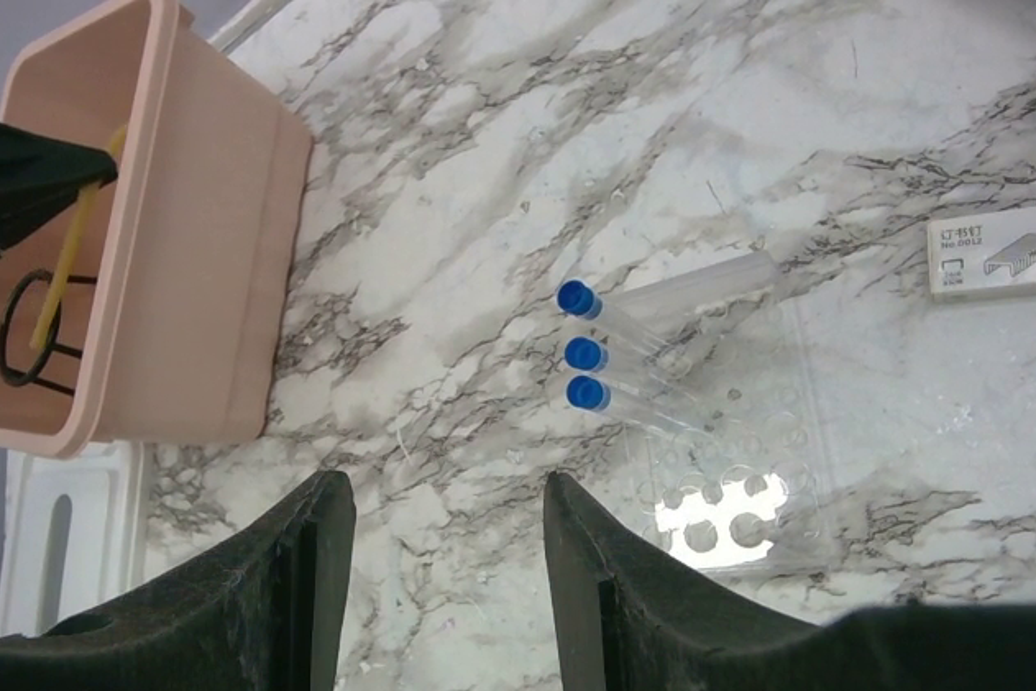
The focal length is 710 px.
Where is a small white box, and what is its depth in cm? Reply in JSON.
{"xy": [1030, 250], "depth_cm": 26.1}
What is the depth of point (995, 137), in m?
0.29
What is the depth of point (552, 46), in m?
0.42
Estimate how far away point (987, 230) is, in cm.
26.9
